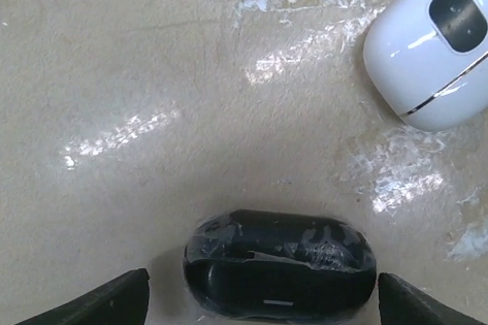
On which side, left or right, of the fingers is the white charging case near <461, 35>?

right

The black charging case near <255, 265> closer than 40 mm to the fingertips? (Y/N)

Y

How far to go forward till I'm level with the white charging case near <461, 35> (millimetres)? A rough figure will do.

35

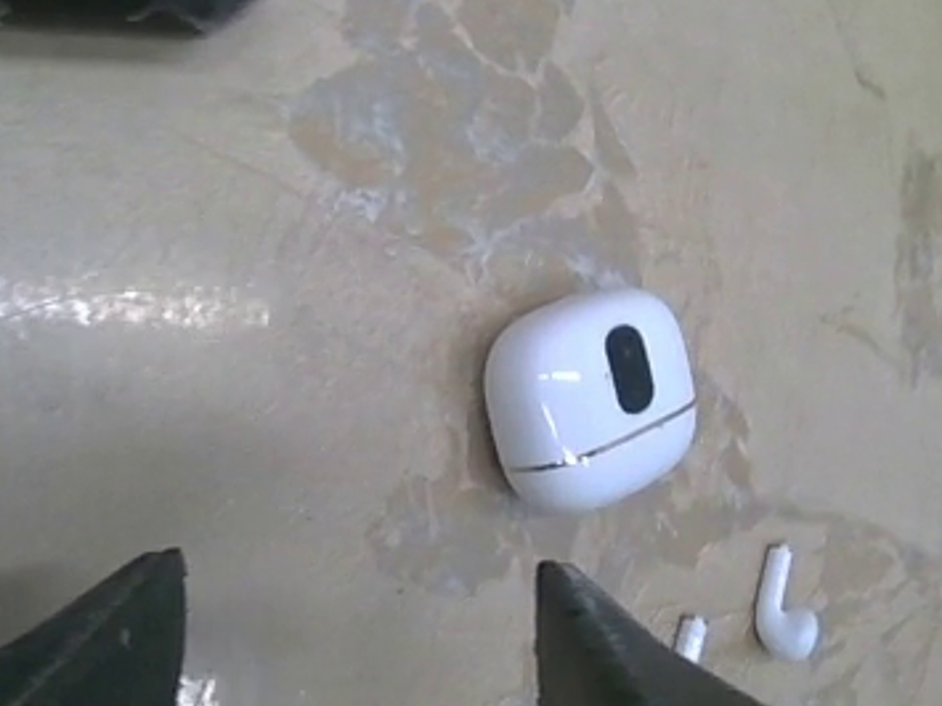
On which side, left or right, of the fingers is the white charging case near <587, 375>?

right

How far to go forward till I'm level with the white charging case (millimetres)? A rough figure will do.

66

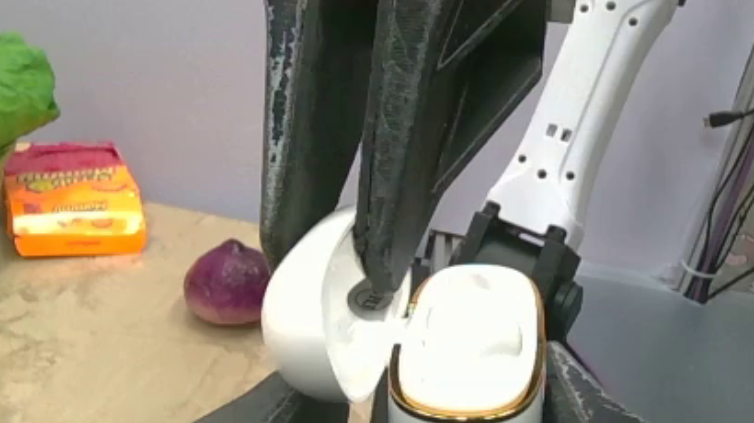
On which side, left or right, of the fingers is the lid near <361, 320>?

left

